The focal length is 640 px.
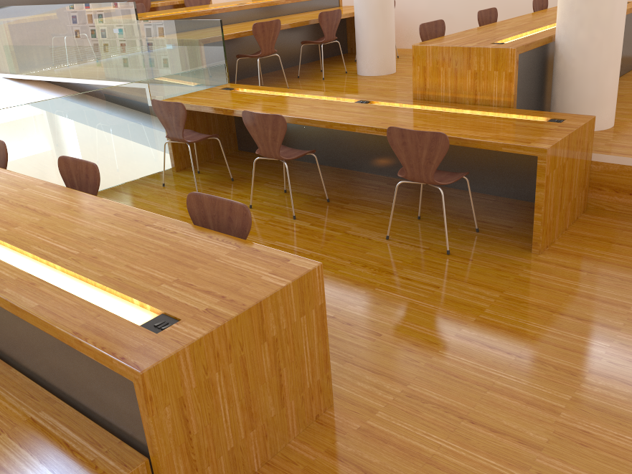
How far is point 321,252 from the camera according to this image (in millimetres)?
3700

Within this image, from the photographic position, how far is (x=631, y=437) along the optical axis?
2.16m

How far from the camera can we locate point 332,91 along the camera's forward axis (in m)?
6.18

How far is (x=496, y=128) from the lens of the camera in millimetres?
3652

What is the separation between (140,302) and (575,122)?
2735 mm

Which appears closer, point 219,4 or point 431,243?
point 431,243

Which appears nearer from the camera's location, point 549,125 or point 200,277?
point 200,277

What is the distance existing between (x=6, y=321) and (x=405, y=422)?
4.77 feet

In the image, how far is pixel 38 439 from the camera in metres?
1.95

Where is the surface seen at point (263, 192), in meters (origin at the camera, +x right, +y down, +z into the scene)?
(-0.39, -0.33, 4.74)

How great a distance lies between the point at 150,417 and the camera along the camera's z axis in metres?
1.75

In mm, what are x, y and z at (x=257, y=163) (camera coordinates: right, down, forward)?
(-501, -624, 5425)

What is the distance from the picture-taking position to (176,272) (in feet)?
7.30

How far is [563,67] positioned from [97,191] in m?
3.07

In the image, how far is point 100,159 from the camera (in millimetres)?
4988

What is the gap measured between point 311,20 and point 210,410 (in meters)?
5.68

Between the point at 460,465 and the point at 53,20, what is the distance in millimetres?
6492

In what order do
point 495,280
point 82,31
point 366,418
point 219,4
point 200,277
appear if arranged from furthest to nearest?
point 219,4 > point 82,31 > point 495,280 > point 366,418 > point 200,277

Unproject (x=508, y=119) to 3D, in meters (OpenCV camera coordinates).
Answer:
(1.17, -0.71, 3.81)

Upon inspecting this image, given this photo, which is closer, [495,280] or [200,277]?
[200,277]

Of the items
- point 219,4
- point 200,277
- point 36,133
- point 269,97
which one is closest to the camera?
point 200,277

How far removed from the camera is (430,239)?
3.76 m

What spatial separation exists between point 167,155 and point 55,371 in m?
3.52
